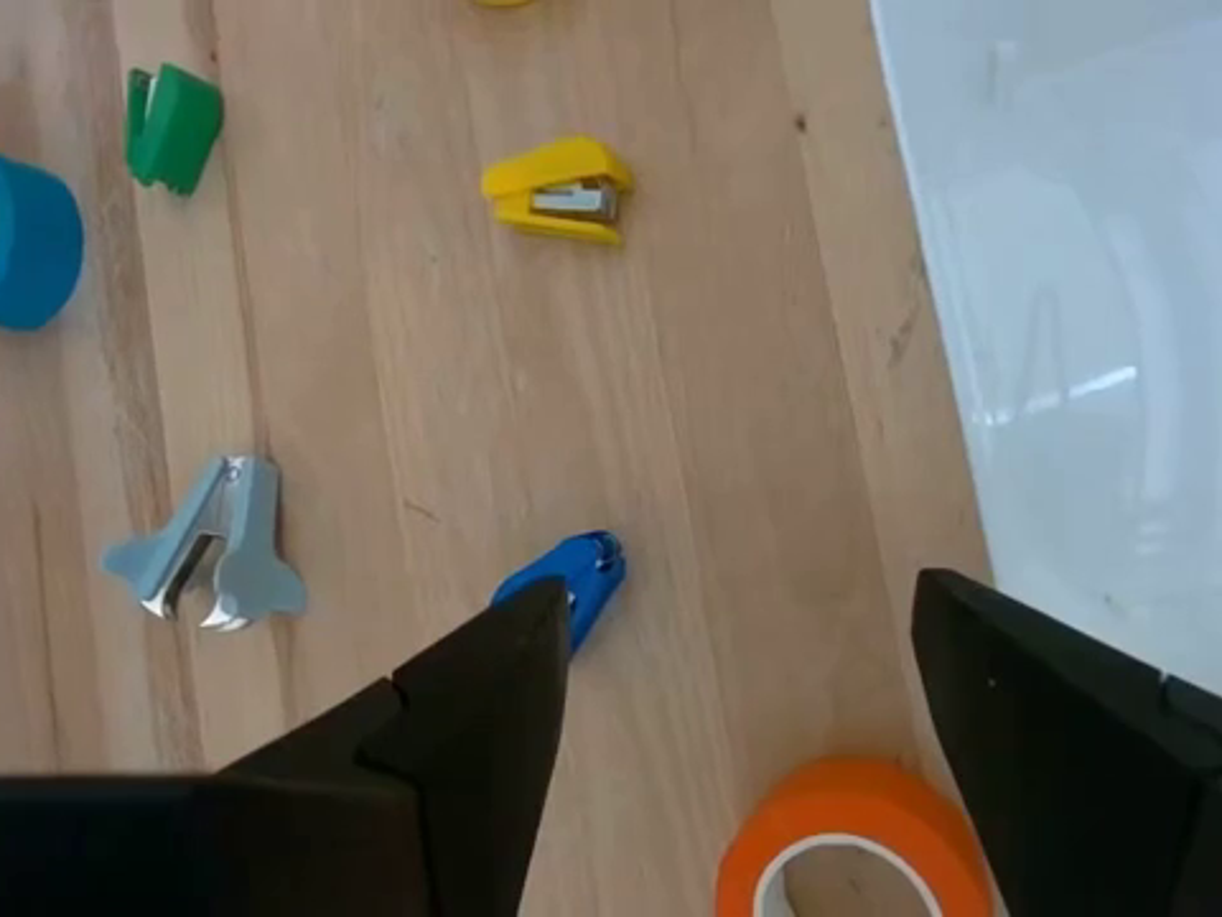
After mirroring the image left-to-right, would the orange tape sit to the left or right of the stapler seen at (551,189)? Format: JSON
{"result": "left"}
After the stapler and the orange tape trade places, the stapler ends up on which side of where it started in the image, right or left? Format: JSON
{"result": "right"}
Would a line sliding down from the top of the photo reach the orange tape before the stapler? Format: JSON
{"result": "no"}
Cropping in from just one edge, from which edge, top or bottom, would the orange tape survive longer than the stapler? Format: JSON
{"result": "top"}
